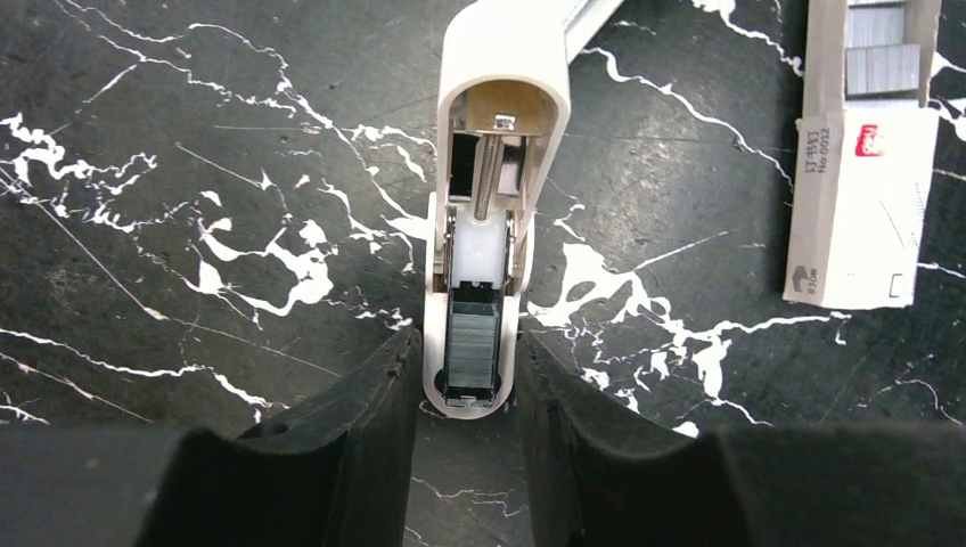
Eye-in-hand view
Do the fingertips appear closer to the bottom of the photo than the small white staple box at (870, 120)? Yes.
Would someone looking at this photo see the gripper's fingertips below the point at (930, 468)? No.
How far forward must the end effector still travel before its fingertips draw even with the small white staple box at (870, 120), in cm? 3.3 centimetres.
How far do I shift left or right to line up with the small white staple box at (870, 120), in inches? Right 4.2 inches.
